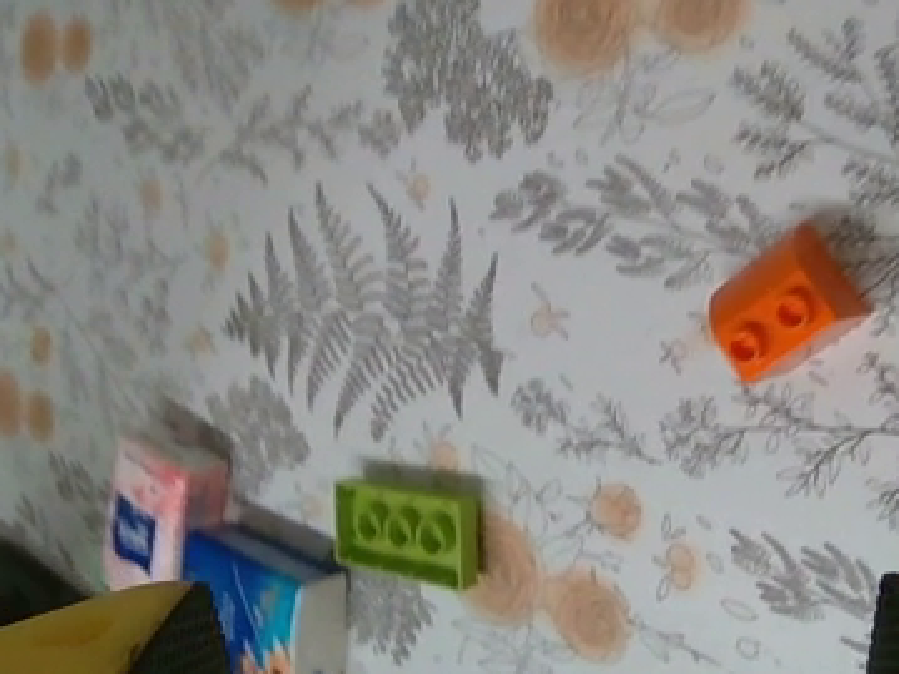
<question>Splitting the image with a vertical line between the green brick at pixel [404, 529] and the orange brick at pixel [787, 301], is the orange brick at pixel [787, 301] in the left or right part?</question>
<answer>right</answer>
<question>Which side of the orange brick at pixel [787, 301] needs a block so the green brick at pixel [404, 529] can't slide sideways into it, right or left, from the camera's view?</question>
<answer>left</answer>
